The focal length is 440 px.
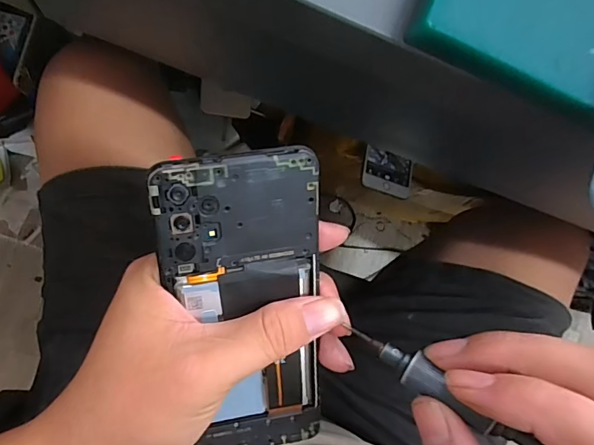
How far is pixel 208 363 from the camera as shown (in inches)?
6.70

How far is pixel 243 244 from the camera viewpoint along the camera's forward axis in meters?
0.190

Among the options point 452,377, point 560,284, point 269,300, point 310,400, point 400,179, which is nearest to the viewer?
point 452,377

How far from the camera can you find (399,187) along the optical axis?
62.2cm

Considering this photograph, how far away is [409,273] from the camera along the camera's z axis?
20.72 inches

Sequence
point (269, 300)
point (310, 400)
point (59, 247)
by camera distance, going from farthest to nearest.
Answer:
point (59, 247), point (310, 400), point (269, 300)

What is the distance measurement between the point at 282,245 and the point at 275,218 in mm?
14

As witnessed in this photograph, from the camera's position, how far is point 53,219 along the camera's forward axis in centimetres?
36.3

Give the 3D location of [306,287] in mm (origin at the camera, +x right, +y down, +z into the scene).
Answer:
(3, 31, 208)

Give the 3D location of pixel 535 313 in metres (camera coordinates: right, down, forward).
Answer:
(0.237, 0.094, 0.490)

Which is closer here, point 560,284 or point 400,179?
point 560,284

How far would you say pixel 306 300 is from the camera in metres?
0.201

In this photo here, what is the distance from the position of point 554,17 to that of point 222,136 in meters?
0.493

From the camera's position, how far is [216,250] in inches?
7.37

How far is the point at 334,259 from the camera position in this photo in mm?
953

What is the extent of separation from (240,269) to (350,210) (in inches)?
30.36

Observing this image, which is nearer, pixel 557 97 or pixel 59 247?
pixel 557 97

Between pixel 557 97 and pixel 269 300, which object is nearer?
pixel 557 97

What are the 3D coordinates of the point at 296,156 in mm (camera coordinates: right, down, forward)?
(-1, -27, 184)

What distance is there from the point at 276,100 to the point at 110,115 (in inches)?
12.85

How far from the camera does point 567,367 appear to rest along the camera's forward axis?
160 millimetres

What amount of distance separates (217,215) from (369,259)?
0.813 metres

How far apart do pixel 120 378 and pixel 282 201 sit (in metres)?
0.100
